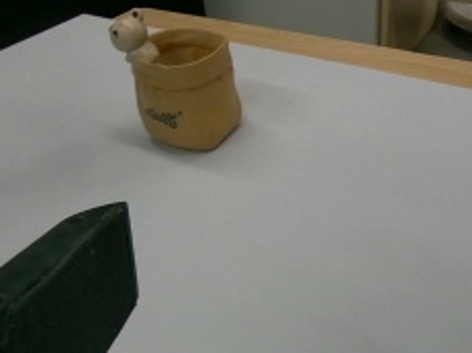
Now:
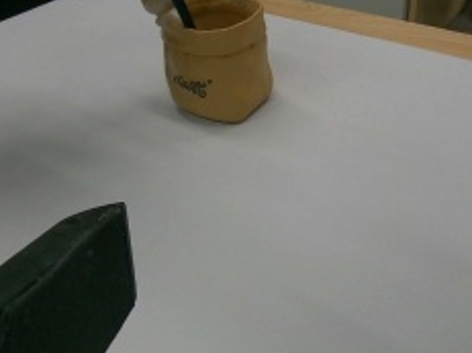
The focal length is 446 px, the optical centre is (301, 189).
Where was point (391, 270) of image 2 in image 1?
[356, 284]
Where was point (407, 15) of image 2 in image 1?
[379, 36]
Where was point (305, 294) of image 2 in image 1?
[275, 312]
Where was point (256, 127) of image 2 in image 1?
[227, 154]
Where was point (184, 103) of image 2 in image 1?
[157, 133]
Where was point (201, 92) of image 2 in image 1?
[172, 123]
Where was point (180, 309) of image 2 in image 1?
[156, 333]
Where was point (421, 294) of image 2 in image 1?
[385, 306]
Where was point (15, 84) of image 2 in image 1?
out of view
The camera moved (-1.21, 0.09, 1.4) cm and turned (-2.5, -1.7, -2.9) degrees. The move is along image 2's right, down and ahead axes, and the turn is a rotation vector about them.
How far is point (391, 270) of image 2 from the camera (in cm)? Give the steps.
Same point in image 1: (356, 284)
Lens distortion: small
Corrected for the turn = (356, 284) rotated by (2.5, 1.7, 2.9) degrees = (365, 267)
Disparity in x = 365 − 391 = -26 px
Pixels from centre = 365 − 301 = 64 px
Depth = (focal length × move right − pixels from centre × move ahead) ÷ disparity = (446 × (-1.21) − 64 × 1.4) ÷ (-26) = (-539.66 − 89.6) ÷ (-26) = -629.26 ÷ (-26) = 24.2 cm
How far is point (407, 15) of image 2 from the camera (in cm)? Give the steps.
Same point in image 1: (379, 36)
Lens distortion: small
Corrected for the turn = (379, 36) rotated by (2.5, 1.7, 2.9) degrees = (402, 18)
Disparity in x = 402 − 407 = -5 px, too small to triangulate
Depth ≈ 145.9 cm
